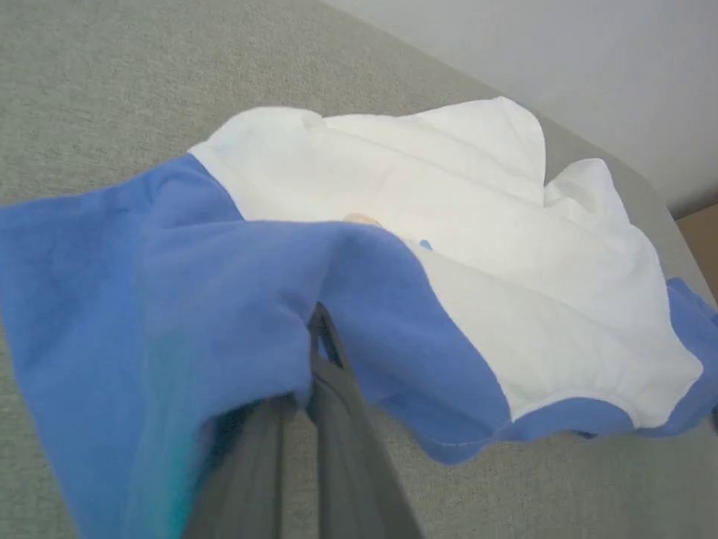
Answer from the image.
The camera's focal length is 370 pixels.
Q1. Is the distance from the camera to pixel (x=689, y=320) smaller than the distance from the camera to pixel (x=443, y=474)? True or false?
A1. False.

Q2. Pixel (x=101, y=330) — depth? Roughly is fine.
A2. Approx. 5 inches.

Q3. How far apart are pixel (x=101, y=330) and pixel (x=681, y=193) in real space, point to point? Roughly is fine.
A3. Approx. 52 inches.

